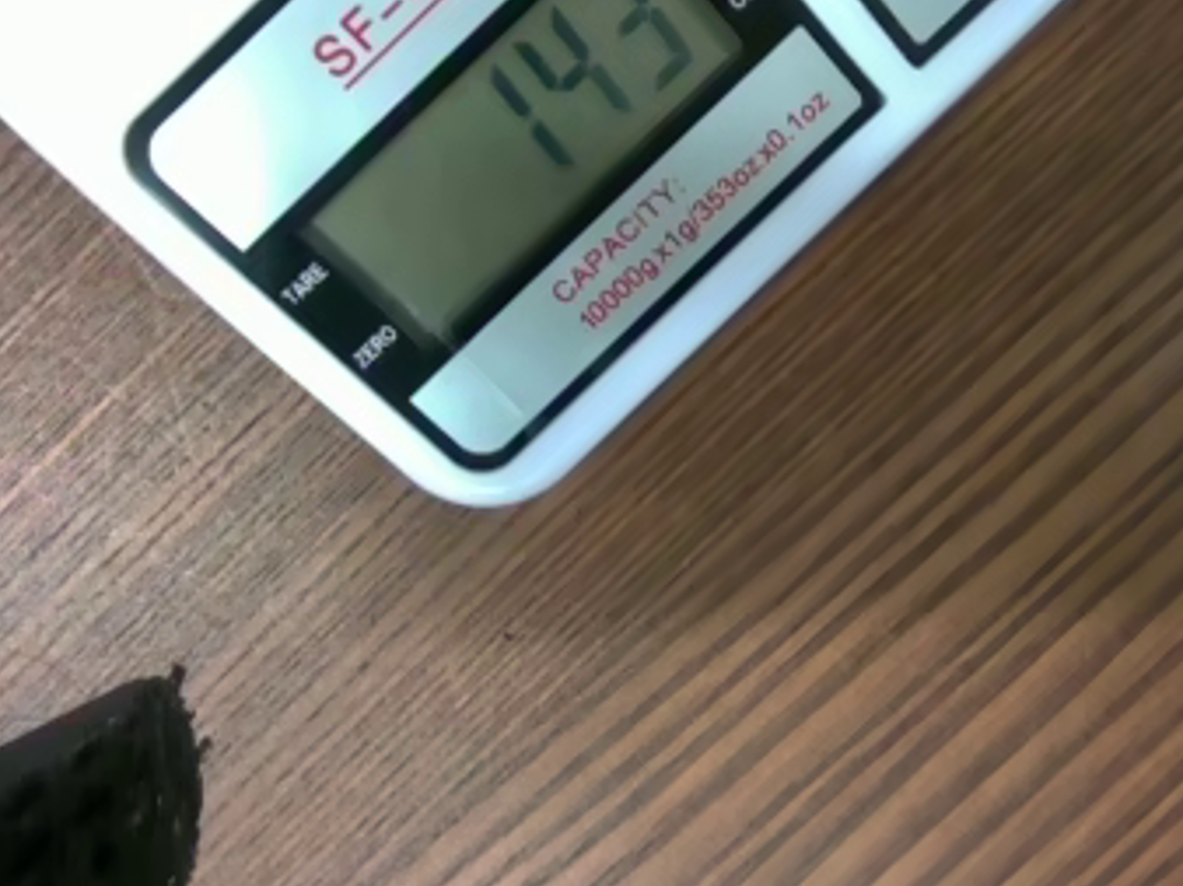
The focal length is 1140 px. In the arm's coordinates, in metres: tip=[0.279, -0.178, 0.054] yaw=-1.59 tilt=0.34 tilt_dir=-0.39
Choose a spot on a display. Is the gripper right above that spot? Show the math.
Display: at (621, 43)
Spot straight below the gripper: (689, 520)
Error right in the image ≈ -0.009 m
Error up in the image ≈ 0.063 m
Image right, in the arm's axes = (cos(yaw), sin(yaw)) = (cos(-1.59), sin(-1.59)) = (-0.019, -1.000)
Image up, in the arm's axes = (-sin(yaw), cos(yaw)) = (1.000, -0.019)
Move = error right · image right + error up · image up = -0.009 · (-0.019, -1.000) + 0.063 · (1.000, -0.019) = (0.063, 0.008) m
Target = tip + move = (0.279, -0.178) + (0.063, 0.008) = (0.342, -0.170) m
Distance to move = √(0.063² + 0.008²) = 0.064 m
Lined up (within 0.02 m)? 0.064 ≥ 0.02, so no
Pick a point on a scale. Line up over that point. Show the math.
Scale: at (474, 8)
Spot straight below the gripper: (689, 520)
Error right in the image ≈ -0.025 m
Error up in the image ≈ 0.067 m
Image right, in the arm's axes = (cos(yaw), sin(yaw)) = (cos(-1.59), sin(-1.59)) = (-0.019, -1.000)
Image up, in the arm's axes = (-sin(yaw), cos(yaw)) = (1.000, -0.019)
Move = error right · image right + error up · image up = -0.025 · (-0.019, -1.000) + 0.067 · (1.000, -0.019) = (0.067, 0.024) m
Target = tip + move = (0.279, -0.178) + (0.067, 0.024) = (0.346, -0.154) m
Distance to move = √(0.067² + 0.024²) = 0.071 m
Already lined up (within 0.02 m)? 0.071 ≥ 0.02, so no
